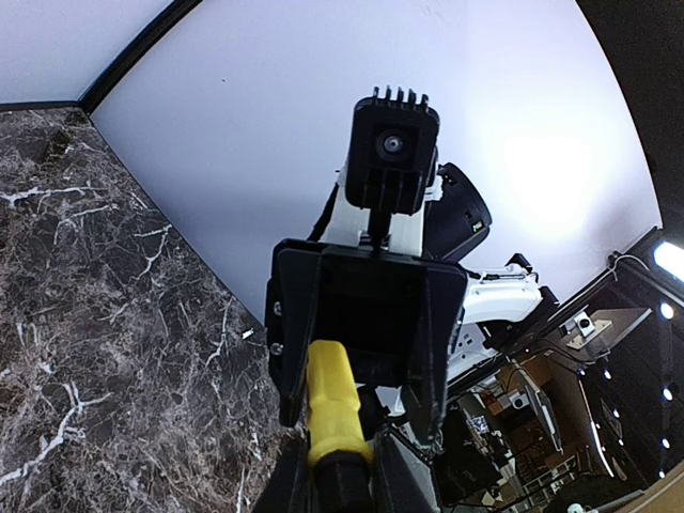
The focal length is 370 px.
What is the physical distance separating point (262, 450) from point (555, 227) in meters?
0.715

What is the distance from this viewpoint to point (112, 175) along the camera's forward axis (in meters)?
0.527

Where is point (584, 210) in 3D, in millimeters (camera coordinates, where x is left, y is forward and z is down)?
(-561, 685, -107)

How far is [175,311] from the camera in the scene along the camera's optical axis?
1.614 ft

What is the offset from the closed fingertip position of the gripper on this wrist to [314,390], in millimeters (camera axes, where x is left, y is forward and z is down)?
(8, 22, -11)

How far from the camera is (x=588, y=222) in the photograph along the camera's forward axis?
69.5cm

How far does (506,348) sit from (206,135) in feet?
2.038

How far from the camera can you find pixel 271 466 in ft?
1.484

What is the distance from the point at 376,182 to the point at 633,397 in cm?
612.0

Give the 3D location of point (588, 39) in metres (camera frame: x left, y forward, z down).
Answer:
(-0.543, 0.551, -0.466)

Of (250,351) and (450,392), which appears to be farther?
(450,392)

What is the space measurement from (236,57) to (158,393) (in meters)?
0.567

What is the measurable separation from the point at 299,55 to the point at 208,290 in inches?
17.58

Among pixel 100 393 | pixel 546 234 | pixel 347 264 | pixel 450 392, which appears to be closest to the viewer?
pixel 347 264

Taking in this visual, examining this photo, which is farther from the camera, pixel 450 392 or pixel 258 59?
pixel 450 392

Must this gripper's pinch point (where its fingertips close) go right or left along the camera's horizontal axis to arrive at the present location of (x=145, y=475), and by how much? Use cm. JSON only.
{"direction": "left", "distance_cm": 18.8}

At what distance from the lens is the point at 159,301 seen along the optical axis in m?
0.473

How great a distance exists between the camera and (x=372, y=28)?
1.872ft

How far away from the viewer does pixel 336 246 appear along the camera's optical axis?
0.194m

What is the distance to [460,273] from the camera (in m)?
0.164

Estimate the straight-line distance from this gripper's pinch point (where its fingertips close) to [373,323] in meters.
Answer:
0.095

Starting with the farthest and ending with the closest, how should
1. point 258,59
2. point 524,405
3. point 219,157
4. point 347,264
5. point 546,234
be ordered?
point 524,405, point 546,234, point 219,157, point 258,59, point 347,264

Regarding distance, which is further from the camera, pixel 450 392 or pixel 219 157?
pixel 450 392

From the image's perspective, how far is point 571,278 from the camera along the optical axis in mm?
743

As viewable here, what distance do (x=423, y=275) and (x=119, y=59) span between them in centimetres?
71.1

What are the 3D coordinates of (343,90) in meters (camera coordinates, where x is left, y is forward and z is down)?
(-0.018, 0.611, -0.300)

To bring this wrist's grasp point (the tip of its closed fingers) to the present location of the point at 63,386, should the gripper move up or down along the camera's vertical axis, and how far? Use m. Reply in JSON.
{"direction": "down", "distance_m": 0.067}
